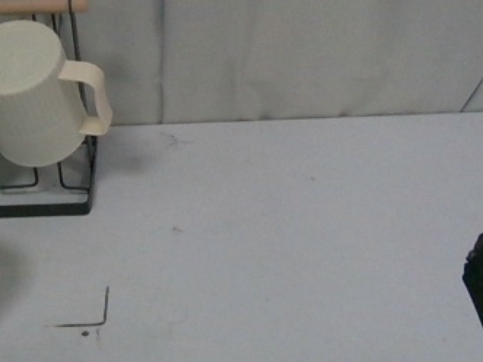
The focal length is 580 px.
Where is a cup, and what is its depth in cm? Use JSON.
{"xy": [21, 76], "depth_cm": 41.3}
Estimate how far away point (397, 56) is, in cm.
59.2
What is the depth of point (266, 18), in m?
0.560
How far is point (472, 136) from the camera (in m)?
0.606
